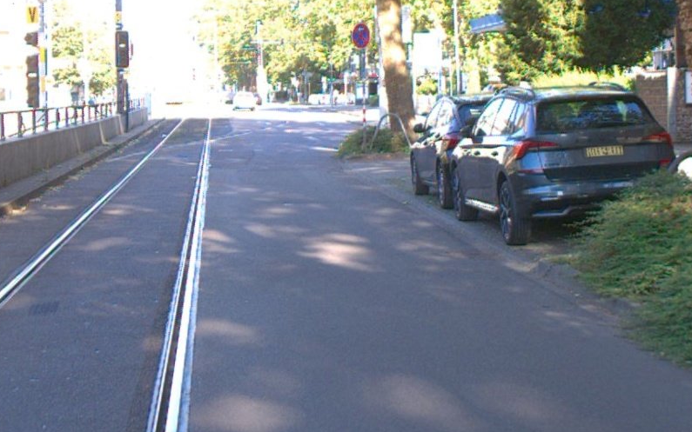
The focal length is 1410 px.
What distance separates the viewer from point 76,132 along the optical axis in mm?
32469

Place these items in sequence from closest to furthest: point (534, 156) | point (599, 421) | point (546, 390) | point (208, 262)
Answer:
point (599, 421) → point (546, 390) → point (208, 262) → point (534, 156)

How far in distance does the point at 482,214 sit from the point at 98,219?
15.1 feet

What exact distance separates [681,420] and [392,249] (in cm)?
692

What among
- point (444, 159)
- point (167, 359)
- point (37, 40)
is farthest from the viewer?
point (37, 40)

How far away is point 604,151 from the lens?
1407 centimetres

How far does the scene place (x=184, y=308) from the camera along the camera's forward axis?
10075 millimetres

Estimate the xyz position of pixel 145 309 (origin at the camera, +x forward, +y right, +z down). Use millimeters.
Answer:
(9737, -1383, 611)

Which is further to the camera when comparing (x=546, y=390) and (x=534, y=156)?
(x=534, y=156)

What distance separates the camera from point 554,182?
13.9 metres

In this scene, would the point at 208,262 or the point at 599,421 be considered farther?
the point at 208,262

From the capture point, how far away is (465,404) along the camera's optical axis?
272 inches

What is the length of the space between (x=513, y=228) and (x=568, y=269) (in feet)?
9.54

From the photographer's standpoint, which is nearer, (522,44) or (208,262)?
(208,262)

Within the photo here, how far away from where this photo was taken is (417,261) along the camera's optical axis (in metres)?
12.7

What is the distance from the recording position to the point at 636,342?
8598mm

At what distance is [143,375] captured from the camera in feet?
24.7

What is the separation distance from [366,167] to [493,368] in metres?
19.9

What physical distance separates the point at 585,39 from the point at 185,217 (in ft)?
93.2

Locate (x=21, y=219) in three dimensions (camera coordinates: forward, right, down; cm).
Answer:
(1665, -387, 5)

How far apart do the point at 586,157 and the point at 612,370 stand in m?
6.54

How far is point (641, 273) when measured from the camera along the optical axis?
1032cm

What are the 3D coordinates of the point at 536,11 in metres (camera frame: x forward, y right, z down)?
(45.48, 6.15, -6.30)
